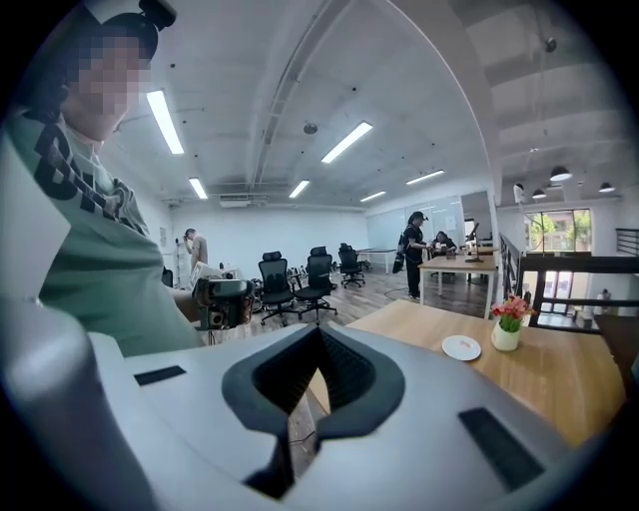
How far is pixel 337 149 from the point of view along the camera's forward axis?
2.289m

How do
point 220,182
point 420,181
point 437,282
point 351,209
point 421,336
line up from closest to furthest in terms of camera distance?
point 421,336, point 437,282, point 220,182, point 420,181, point 351,209

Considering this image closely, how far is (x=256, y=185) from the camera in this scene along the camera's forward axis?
182.65 inches

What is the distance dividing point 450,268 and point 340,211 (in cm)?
550.0

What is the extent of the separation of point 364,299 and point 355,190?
5170mm

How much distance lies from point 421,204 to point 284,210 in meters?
5.123

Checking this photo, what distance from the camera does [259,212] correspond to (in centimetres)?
514.7

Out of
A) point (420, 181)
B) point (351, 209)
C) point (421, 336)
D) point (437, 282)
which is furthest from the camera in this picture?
point (351, 209)

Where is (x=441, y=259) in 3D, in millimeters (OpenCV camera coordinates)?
(1941, 124, 2025)

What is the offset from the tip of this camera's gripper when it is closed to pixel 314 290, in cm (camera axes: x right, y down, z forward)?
(-9.9, 59.2, 235.2)

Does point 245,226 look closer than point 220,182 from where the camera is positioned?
No

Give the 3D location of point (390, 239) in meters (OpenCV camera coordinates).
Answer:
(2.916, -0.549, 5.878)

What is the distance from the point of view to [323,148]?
3.414m

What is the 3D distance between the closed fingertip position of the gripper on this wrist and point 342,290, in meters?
3.699

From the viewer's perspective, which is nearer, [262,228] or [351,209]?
[262,228]

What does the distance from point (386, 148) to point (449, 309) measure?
415.6 centimetres

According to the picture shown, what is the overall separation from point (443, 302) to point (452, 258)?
77.7 centimetres

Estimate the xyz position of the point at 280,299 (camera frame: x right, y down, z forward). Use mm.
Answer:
(-624, 739, 2231)

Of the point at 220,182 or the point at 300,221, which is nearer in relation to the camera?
the point at 220,182

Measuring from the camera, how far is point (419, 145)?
3220 mm

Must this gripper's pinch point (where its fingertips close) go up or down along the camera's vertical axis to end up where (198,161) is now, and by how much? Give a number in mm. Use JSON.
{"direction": "up", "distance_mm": 2138}

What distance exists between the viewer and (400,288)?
3161mm

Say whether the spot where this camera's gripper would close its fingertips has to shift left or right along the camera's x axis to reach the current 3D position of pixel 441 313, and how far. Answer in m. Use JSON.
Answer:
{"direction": "right", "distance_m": 0.678}

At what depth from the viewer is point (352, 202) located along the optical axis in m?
6.283

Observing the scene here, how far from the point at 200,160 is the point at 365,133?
152.19 inches

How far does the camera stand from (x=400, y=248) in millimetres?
2605

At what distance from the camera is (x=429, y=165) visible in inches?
161.34
